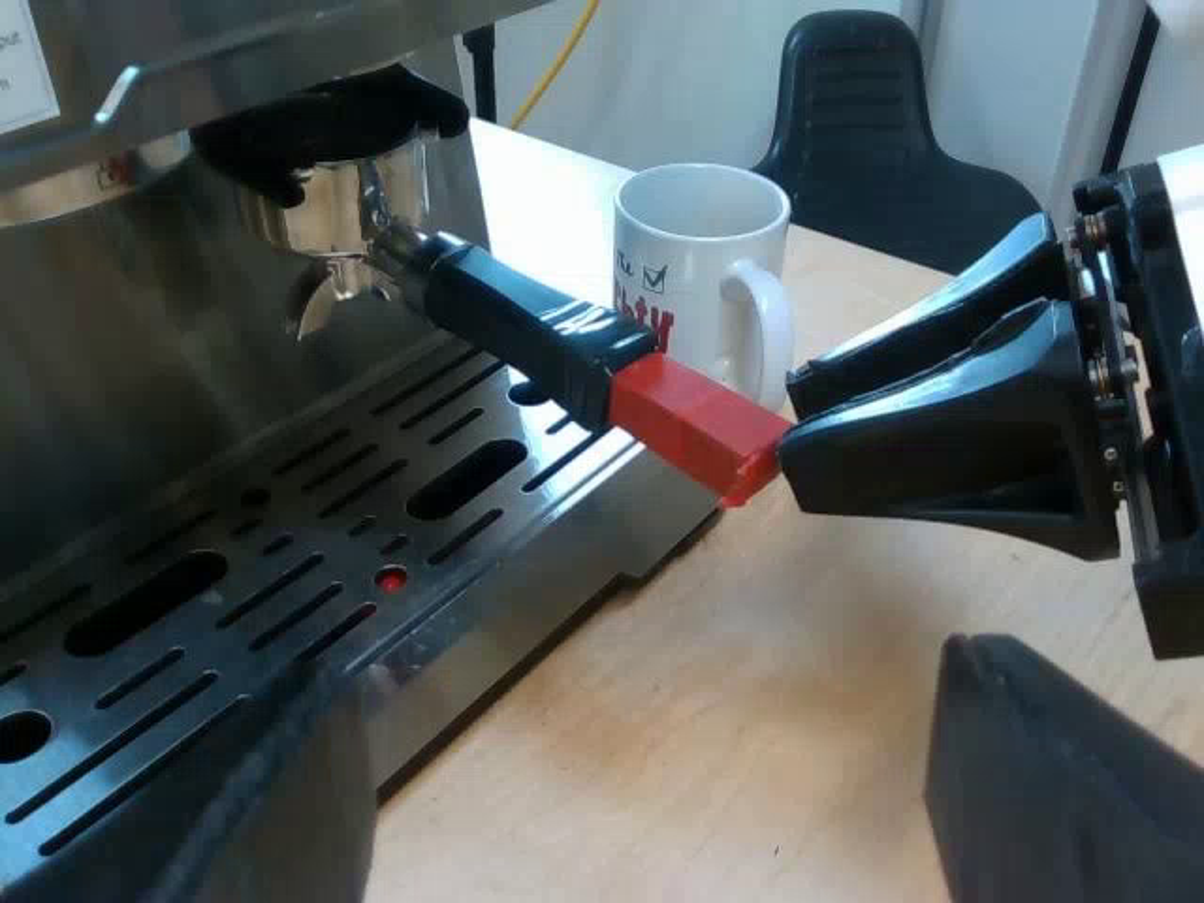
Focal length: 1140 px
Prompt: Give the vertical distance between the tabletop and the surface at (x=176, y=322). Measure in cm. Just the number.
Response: 11.7

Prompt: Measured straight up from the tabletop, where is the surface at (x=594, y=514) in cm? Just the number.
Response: 5.1

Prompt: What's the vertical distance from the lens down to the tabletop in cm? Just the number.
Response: 31.9

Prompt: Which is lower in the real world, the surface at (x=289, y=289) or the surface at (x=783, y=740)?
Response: surface at (x=783, y=740)

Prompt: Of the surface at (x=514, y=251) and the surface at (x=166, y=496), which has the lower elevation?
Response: surface at (x=514, y=251)

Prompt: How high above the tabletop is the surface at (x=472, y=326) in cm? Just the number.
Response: 14.4

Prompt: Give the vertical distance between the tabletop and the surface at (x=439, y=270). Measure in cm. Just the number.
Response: 15.6

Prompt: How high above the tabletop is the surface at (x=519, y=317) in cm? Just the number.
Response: 15.5

